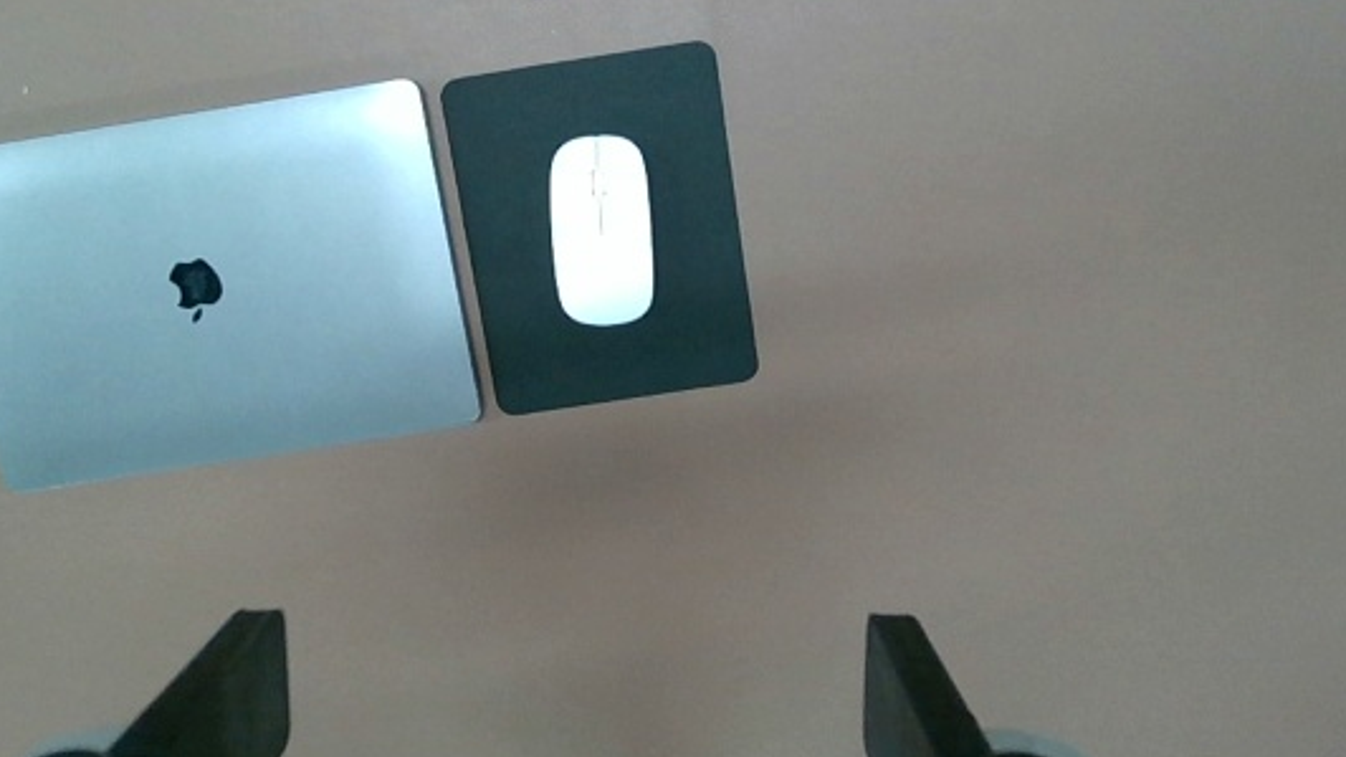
To centre the laptop by trimming the frame, which side should I trim, left or right?
right
Imagine wiping the image blank with a sideways stroke beginning at the right border. Does the laptop vanish ahead of the centre point?
no
